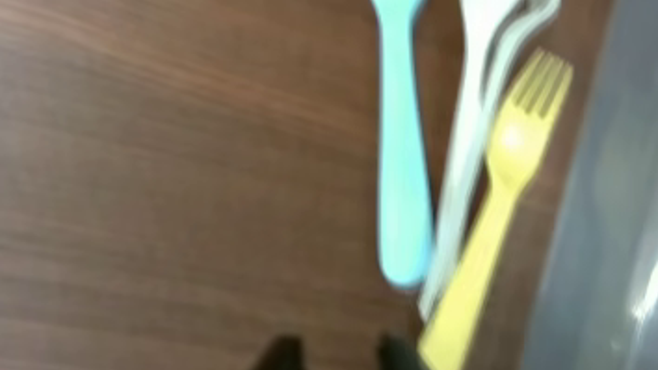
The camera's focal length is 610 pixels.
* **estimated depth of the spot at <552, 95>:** 25.0 cm
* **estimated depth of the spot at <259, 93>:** 22.7 cm
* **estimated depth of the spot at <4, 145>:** 21.0 cm
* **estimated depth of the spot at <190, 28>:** 22.1 cm
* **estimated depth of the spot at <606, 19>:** 25.7 cm
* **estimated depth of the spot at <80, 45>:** 21.3 cm
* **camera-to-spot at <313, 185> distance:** 23.3 cm
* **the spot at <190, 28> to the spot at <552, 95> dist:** 14.9 cm
